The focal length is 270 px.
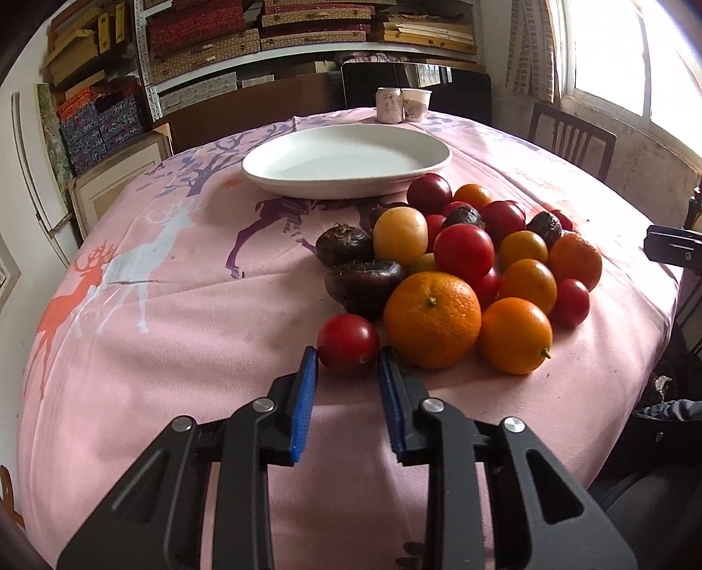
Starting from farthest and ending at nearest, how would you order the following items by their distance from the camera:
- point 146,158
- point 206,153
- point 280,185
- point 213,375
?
point 146,158 → point 206,153 → point 280,185 → point 213,375

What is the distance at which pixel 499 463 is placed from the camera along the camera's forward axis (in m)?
0.055

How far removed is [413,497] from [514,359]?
0.071 metres

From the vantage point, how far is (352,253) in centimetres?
17.1

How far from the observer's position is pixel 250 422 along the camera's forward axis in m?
0.066

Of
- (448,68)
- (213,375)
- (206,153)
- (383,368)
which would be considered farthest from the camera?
(448,68)

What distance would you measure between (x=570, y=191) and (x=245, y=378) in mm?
444

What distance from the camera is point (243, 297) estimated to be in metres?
0.175

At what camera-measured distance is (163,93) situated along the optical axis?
31.56 inches

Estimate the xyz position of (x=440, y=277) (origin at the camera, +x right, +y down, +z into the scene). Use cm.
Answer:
(4.1, -0.5, 11.6)

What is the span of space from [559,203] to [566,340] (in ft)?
0.761

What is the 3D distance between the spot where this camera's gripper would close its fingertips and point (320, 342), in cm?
2.1

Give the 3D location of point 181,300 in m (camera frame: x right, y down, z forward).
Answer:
(-0.125, 0.009, 0.176)

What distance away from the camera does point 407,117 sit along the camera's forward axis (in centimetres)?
55.1

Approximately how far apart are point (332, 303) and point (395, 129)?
1.110 ft

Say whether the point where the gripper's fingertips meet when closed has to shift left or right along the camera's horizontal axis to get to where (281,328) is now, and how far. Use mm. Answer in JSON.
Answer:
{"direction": "left", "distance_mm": 38}

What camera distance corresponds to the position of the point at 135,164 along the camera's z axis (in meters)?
0.875

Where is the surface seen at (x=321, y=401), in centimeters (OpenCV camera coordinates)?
(-1.2, 5.1, 11.4)

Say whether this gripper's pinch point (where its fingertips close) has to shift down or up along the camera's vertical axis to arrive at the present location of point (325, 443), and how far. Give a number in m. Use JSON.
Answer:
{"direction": "down", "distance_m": 0.029}

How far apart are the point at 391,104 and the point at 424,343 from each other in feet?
2.001

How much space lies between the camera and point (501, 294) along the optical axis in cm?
13.1

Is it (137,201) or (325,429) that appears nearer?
(325,429)

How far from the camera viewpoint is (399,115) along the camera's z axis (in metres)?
0.537

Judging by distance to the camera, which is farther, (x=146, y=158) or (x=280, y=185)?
(x=146, y=158)

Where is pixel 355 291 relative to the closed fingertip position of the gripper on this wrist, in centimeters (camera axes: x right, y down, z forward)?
(0.4, -3.4, 0.3)

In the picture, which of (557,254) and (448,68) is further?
(448,68)

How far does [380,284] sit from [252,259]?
0.119 metres
